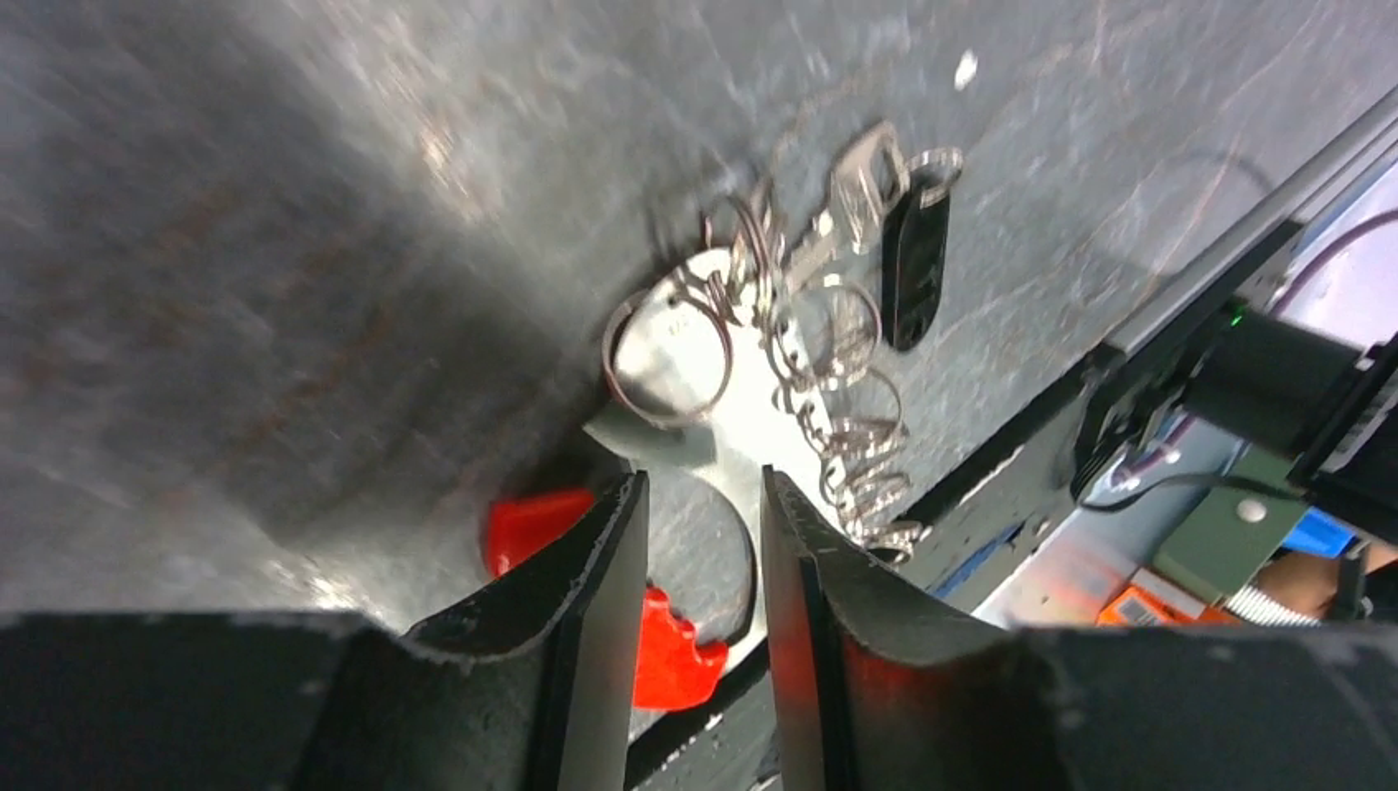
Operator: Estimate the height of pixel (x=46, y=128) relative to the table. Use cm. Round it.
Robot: 0
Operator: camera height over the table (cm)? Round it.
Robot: 9
